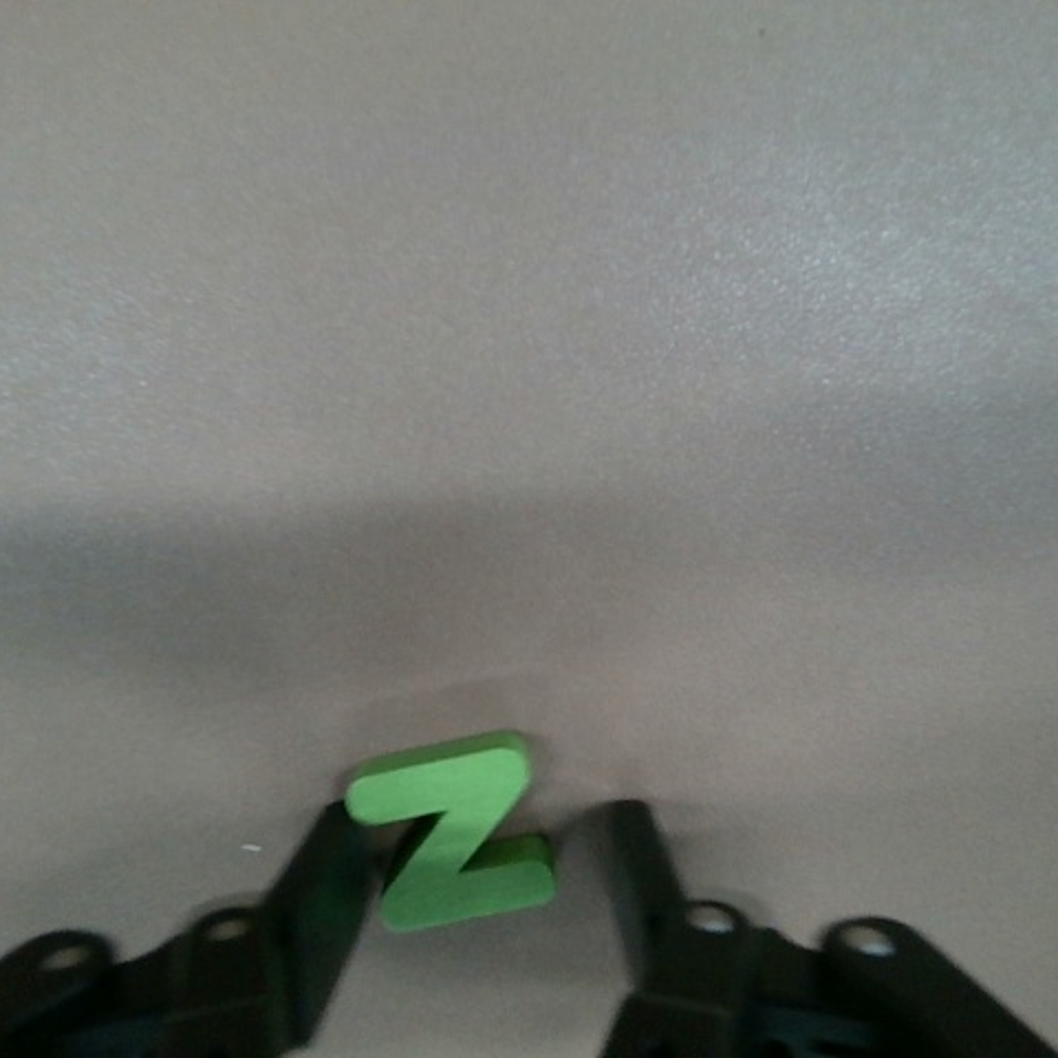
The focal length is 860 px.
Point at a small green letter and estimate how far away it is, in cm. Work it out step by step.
Position in the image: (466, 783)
Opposite edges: (430, 745), (469, 917)
Apparent size = √((469 - 430)² + (917 - 745)²) = 176 px
Physical size ≈ 3.1 cm
Distance from the camera = focal length × physical size / apparent size = 860 × 3.1 / 176 = 15.1 cm
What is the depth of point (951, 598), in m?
0.15
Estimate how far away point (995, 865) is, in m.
0.15
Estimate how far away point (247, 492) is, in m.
0.15
